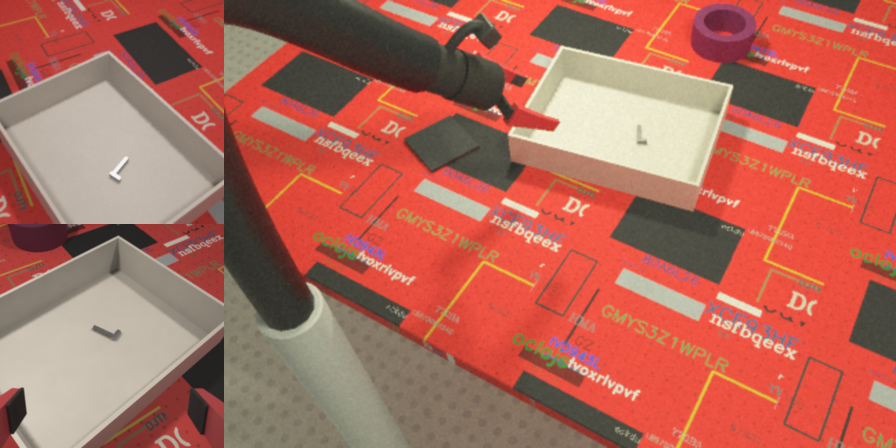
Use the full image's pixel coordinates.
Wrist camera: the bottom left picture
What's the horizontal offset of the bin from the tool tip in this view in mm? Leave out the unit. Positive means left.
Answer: +36
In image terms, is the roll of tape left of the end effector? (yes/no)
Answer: Yes
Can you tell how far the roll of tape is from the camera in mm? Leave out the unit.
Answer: 444
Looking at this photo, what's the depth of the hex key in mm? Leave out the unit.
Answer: 356
